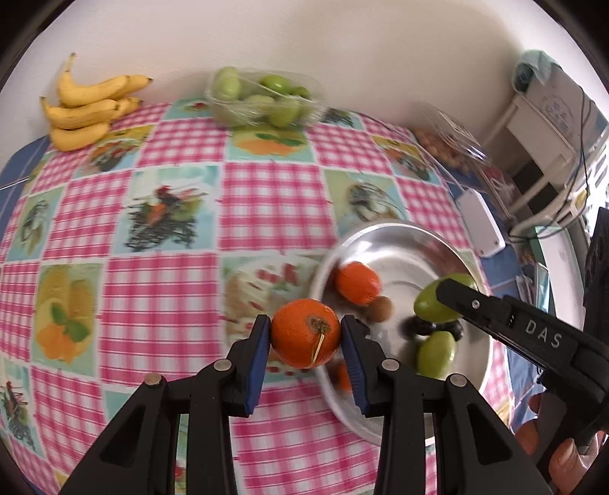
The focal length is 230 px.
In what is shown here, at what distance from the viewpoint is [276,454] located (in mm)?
145

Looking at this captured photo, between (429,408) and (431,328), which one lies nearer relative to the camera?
(429,408)

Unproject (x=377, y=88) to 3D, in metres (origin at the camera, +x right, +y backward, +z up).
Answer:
(0.150, -0.363, 0.355)

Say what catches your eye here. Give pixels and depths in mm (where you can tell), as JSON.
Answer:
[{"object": "cloth", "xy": [182, 236], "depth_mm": 211}, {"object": "bananas", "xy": [91, 106]}, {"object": "orange", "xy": [300, 331], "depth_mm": 106}]

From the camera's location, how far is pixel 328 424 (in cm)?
16.6

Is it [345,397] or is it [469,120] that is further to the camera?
[469,120]

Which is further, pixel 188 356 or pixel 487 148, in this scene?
pixel 487 148

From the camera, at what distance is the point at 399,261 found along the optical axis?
25.6 cm

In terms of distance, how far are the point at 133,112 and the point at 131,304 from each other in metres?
0.375

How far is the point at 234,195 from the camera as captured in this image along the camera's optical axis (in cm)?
24.5

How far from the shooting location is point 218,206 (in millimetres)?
234

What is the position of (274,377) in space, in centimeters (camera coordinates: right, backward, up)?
(-2.4, -17.7, -9.6)

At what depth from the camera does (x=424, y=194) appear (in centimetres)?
33.3

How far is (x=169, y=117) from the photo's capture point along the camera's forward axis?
28.9 centimetres

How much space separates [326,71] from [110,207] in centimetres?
41.8

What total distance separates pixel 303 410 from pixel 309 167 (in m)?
0.277

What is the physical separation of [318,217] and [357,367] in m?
0.197

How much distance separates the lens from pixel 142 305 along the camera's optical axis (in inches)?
6.78
